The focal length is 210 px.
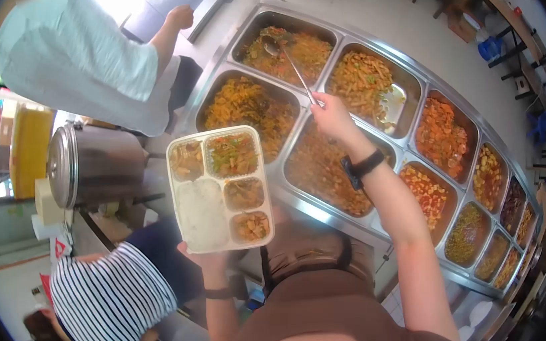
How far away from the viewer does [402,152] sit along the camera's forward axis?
1.741 feet

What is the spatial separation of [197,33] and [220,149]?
1629 mm

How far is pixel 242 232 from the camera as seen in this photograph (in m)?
0.39

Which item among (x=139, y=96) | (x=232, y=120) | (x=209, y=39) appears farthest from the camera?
(x=209, y=39)

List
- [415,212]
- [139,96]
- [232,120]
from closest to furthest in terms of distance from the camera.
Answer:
[415,212], [139,96], [232,120]

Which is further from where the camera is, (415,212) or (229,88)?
(229,88)

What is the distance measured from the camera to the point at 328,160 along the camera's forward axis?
0.60 metres

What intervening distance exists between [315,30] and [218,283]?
0.82 m

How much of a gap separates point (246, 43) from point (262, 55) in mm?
75

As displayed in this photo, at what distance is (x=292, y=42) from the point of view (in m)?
0.65

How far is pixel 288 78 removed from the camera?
59.6 centimetres

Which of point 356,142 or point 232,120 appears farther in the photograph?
point 232,120

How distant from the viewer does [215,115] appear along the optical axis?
624 millimetres

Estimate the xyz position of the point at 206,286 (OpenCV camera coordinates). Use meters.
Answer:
(-0.151, 0.269, 0.401)

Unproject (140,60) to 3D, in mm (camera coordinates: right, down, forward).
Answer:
(-248, -202, 283)

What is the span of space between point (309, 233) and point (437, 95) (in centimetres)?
68.6

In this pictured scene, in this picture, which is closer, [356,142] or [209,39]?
[356,142]

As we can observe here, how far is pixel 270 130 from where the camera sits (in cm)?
67.4

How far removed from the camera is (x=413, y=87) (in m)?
0.55

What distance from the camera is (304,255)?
46.7 centimetres

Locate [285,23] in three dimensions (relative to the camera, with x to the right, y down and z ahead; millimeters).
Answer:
(48, -537, 608)

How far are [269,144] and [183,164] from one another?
0.31 metres

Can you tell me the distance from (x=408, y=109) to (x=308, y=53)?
40.6 cm
